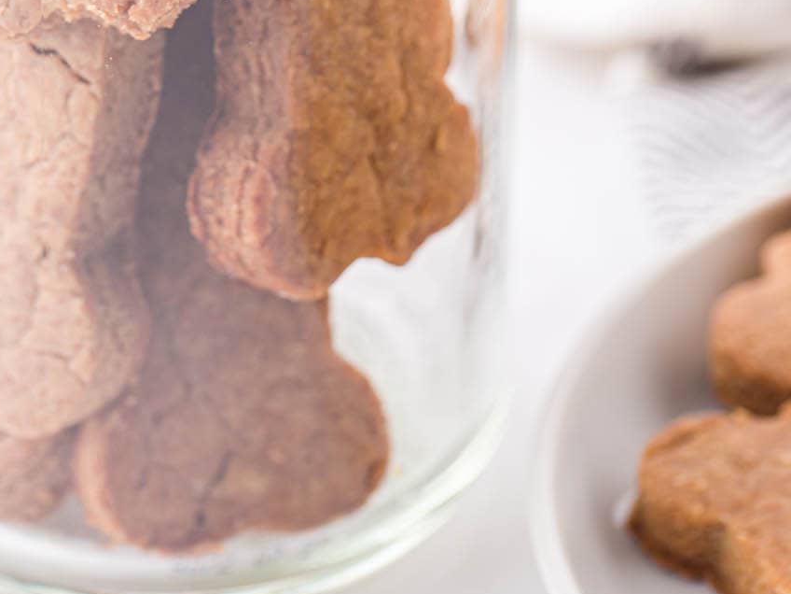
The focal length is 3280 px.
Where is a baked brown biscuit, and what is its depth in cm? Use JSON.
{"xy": [223, 376], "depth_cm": 40.5}
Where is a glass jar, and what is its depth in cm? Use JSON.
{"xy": [162, 70], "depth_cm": 38.7}
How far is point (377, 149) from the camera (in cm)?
39.8
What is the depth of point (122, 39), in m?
0.381
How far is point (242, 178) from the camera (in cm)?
39.0
